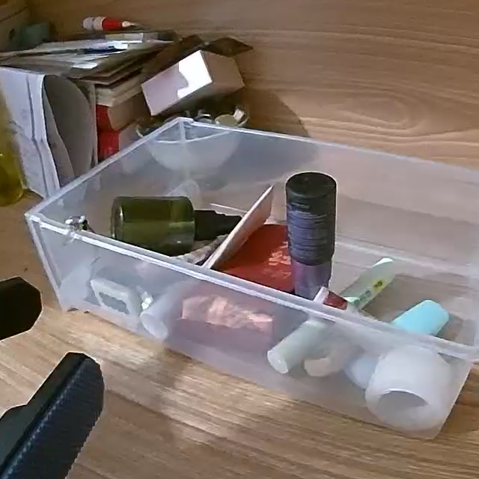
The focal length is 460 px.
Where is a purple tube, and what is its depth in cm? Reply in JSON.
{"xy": [308, 191], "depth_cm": 22.8}
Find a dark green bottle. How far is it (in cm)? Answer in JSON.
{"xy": [168, 225], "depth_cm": 30.0}
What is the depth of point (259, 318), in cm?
20.3
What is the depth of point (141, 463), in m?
0.198
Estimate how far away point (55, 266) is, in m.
0.266
